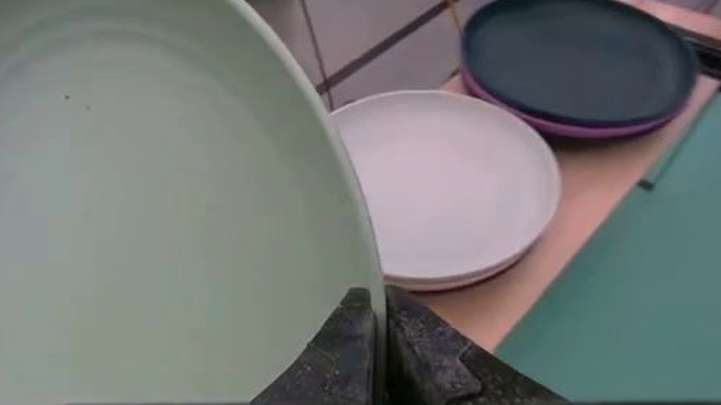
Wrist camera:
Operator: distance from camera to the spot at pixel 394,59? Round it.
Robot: approx. 224 centimetres
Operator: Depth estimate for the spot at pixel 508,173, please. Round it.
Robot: approx. 36 centimetres
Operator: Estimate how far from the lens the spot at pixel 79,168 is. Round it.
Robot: approx. 14 centimetres
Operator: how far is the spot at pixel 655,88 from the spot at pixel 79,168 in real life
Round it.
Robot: approx. 43 centimetres
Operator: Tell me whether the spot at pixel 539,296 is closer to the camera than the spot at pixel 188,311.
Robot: no
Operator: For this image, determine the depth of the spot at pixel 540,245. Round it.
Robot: approx. 34 centimetres
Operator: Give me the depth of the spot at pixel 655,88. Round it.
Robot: approx. 40 centimetres
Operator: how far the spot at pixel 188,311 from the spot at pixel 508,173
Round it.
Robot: approx. 28 centimetres
